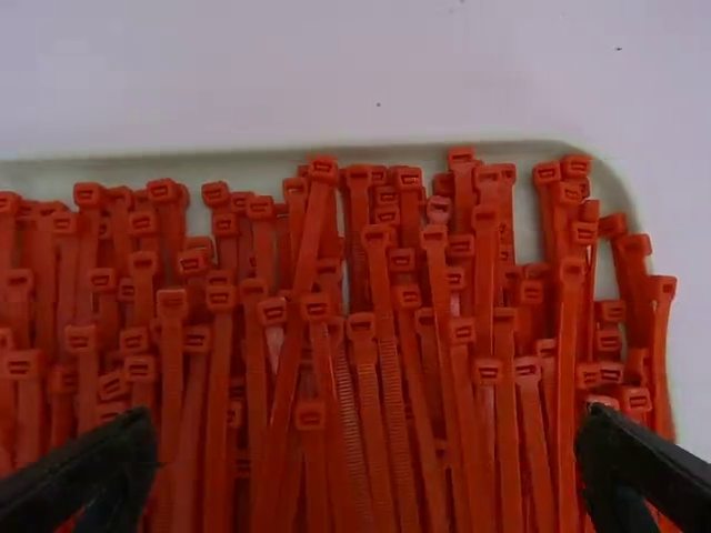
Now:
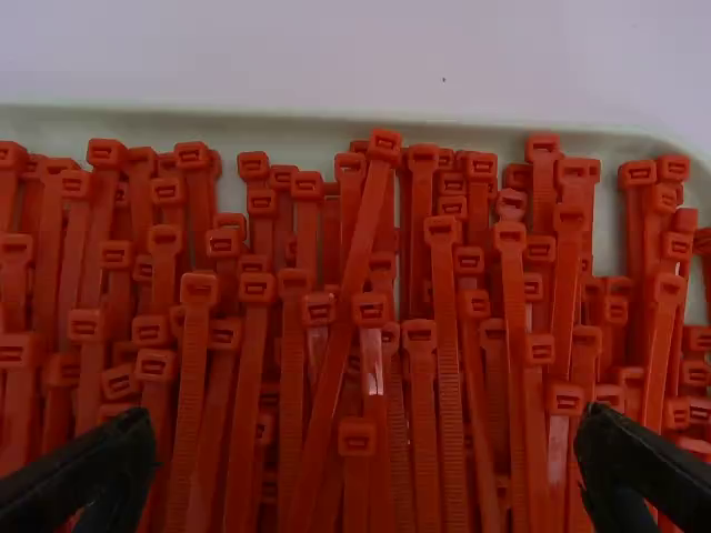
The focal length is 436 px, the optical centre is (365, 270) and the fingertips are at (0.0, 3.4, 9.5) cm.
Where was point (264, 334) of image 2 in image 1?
[231, 336]
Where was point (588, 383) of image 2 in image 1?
[507, 356]
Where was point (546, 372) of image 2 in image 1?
[472, 349]
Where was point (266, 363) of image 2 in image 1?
[233, 360]
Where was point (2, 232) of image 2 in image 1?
[6, 268]
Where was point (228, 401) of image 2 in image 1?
[203, 395]
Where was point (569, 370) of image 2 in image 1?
[492, 346]
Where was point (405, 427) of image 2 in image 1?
[354, 404]
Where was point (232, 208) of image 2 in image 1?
[200, 231]
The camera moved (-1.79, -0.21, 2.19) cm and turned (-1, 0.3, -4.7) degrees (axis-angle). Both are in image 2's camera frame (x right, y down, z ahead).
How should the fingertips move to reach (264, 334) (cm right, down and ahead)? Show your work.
In image 1: (231, 336)
Lens distortion: small
Corrected for the turn = (231, 336) rotated by (1, -0.3, 4.7) degrees = (224, 317)
Shift in x = 224 - 264 = -40 px
Pixels from centre = 224 - 365 = -141 px
Depth = (focal length × move right - pixels from centre × move ahead) / shift = (436 × (-1.79) - (-141) × 2.19) / (-40) = (-780.44 - (-308.79)) / (-40) = -471.65 / (-40) = 11.8 cm
Right of the camera = (x - centre x) × depth / focal length = (264 - 365) × 11.8 / 436 = -2.7 cm
Down from the camera = (y - centre y) × depth / focal length = (334 - 270) × 11.8 / 436 = 1.7 cm
Offset = (right, down, depth) - fingertips = (-2.7, 1.7, 11.8) - (0.0, 3.4, 9.5) = (-2.7, -1.7, 2.3) cm
Between the fingers? no
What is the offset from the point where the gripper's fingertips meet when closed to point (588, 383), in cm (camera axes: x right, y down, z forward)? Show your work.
In image 1: (507, 356)
Lens distortion: small
Corrected for the turn = (507, 356) rotated by (1, -0.3, 4.7) degrees = (497, 359)
Shift in x = 497 - 588 = -91 px
Pixels from centre = 497 - 365 = 132 px
Depth = (focal length × move right - pixels from centre × move ahead) / shift = (436 × (-1.79) - 132 × 2.19) / (-91) = (-780.44 - 289.08) / (-91) = -1069.52 / (-91) = 11.8 cm
Right of the camera = (x - centre x) × depth / focal length = (588 - 365) × 11.8 / 436 = 6.0 cm
Down from the camera = (y - centre y) × depth / focal length = (383 - 270) × 11.8 / 436 = 3.1 cm
Offset = (right, down, depth) - fingertips = (6.0, 3.1, 11.8) - (0.0, 3.4, 9.5) = (6.0, -0.3, 2.3) cm
Between the fingers? no
